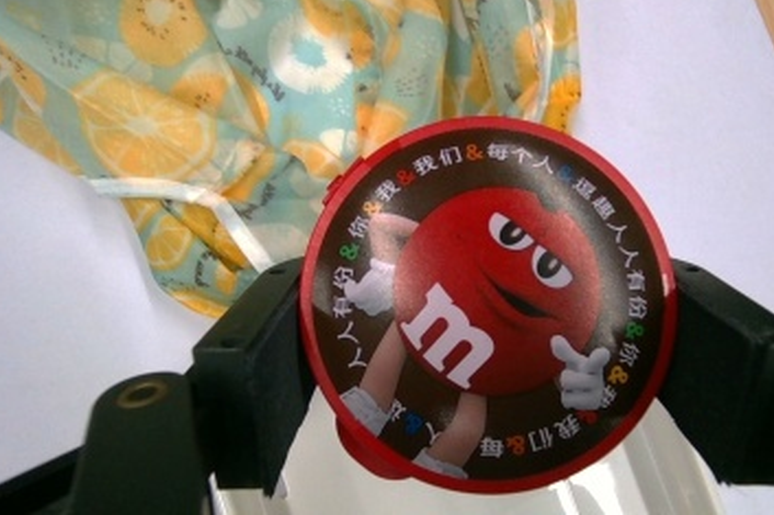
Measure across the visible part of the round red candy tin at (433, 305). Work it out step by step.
Real span ≈ 6.4 cm
Edge pixels: (301, 305), (674, 305)
Span in the image = 674 - 301 = 373 px
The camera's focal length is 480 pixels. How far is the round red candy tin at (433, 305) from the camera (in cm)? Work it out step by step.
Depth = focal length × real span / span in the image = 480 × 6.4 / 373 = 8.2 cm
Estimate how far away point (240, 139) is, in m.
0.201
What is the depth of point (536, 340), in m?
0.081
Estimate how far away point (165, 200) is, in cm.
19.9
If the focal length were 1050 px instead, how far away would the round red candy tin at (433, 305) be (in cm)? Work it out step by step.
Depth = focal length × real span / span in the image = 1050 × 6.4 / 373 = 18.0 cm
